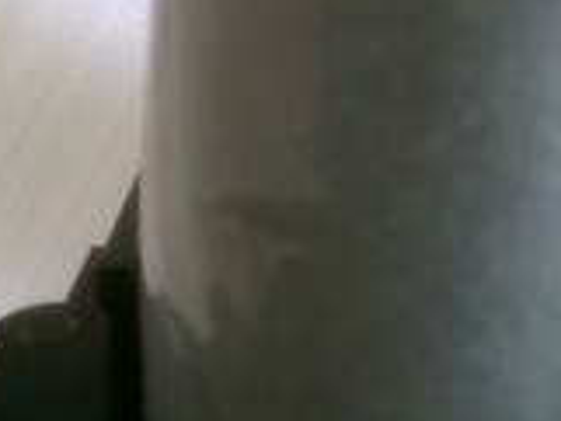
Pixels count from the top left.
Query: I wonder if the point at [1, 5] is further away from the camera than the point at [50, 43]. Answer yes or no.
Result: no
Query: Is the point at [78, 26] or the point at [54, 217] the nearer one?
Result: the point at [78, 26]
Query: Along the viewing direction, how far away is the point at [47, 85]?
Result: 367 millimeters
